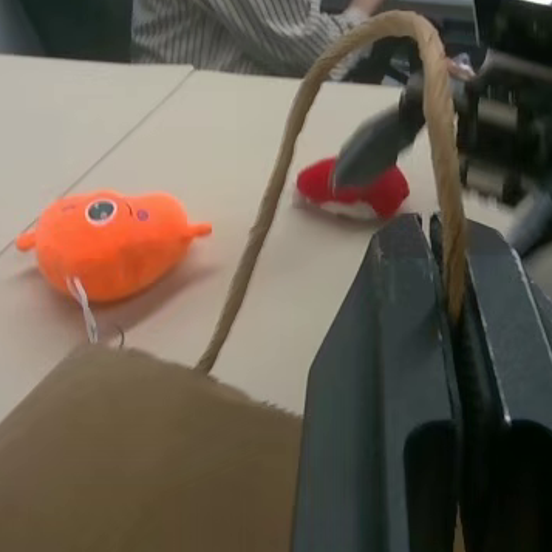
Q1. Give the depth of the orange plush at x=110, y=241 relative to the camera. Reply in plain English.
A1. From where the picture was taken, the orange plush at x=110, y=241 is about 350 mm away.

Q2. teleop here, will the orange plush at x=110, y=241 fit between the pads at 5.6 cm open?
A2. No.

